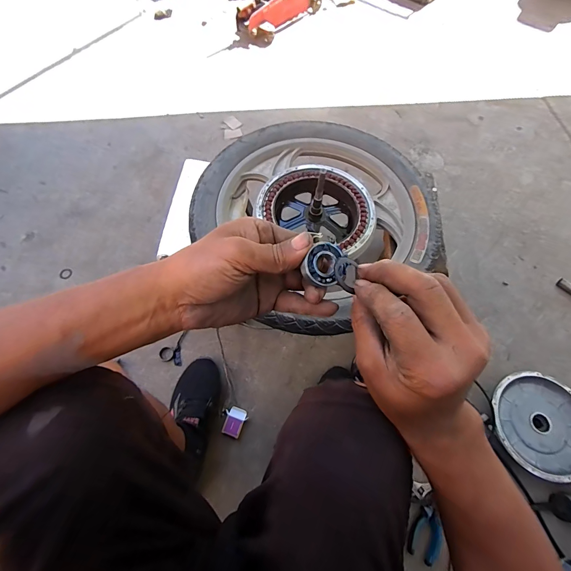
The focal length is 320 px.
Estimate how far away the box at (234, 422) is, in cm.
71.0
